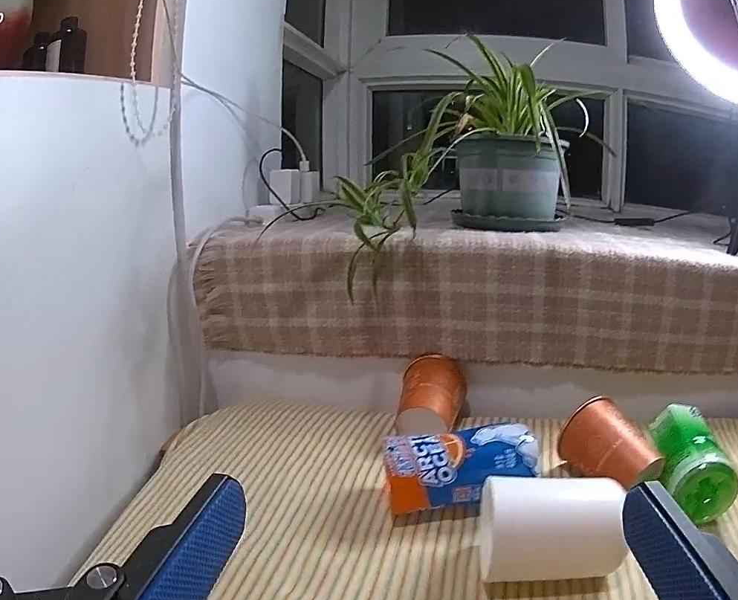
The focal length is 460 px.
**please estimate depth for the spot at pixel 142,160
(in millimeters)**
About 445 mm

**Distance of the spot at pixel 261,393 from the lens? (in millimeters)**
About 548 mm

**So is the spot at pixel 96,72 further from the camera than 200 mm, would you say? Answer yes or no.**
Yes

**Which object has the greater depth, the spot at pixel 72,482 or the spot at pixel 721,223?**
The spot at pixel 721,223

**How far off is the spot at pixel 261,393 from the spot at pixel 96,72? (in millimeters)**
About 430 mm

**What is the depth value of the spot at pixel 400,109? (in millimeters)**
About 1160 mm

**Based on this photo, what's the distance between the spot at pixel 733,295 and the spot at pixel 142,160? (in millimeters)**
About 661 mm

